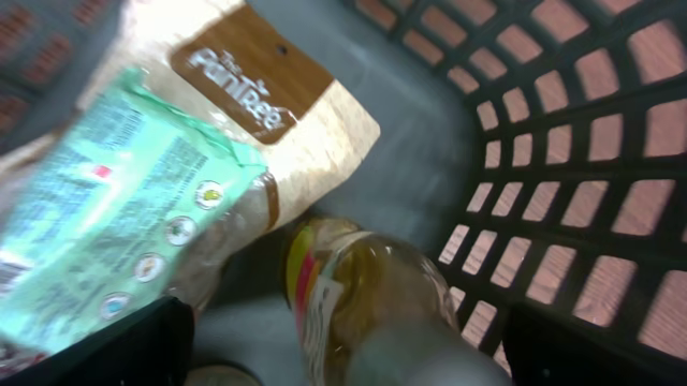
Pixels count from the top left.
**Moving the brown label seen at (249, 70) toward the pale teal packet: up or down, as seen in the picture?**
down

**If a person nudged the pale teal packet into line with the gripper, toward which side of the image would they nudge it?**
right

**Would a person carrying the brown label over to the pale teal packet have to move it toward the right or the left side of the photo?**
left

